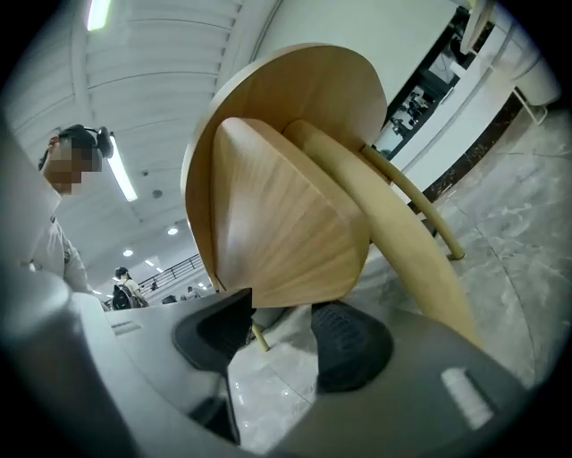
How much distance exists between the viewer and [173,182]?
2.330m

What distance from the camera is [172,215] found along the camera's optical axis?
276.9 cm

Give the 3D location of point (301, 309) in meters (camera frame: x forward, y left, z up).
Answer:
(0.840, -0.136, -0.606)

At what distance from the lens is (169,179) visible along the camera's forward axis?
2.211m

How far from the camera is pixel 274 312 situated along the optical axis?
91.1 cm

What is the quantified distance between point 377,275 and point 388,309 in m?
0.249

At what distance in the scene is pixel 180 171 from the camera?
228.8 cm

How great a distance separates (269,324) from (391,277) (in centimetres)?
88.0

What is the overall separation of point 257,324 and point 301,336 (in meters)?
0.477

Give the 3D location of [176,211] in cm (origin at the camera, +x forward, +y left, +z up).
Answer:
(283.8, 257.6, 24.1)

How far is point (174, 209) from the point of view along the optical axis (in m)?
2.824

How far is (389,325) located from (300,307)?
0.716 metres

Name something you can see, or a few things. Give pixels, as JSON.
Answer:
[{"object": "wood panel", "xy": [286, 224]}]

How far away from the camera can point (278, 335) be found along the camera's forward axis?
669mm

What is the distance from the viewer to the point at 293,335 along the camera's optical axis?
57.3cm
